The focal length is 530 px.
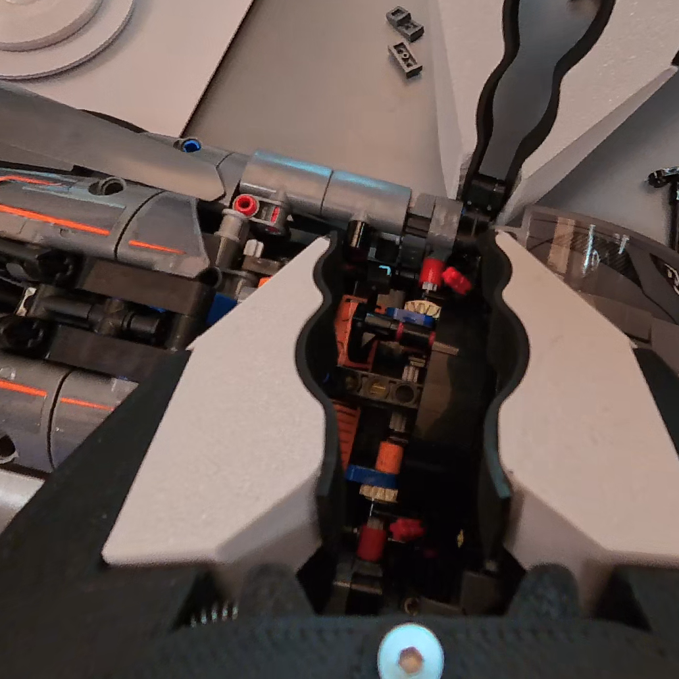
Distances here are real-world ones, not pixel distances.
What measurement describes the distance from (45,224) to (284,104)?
119mm

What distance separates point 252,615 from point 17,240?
0.371 ft

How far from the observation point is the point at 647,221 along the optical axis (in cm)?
19.2

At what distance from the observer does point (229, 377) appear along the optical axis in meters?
0.09

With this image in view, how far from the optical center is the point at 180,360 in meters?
0.10

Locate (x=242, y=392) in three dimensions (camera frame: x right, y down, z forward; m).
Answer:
(-0.014, 0.008, 0.088)

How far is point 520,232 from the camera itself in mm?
145

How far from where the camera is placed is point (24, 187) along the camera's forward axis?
140mm

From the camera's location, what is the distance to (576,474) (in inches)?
2.71

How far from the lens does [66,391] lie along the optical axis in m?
0.13

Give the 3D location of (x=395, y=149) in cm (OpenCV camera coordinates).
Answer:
(2.4, -7.9, 20.9)

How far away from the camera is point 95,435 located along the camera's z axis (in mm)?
84

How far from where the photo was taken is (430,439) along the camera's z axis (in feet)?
0.46

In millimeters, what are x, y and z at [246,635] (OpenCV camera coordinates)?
(-8, 28, 56)
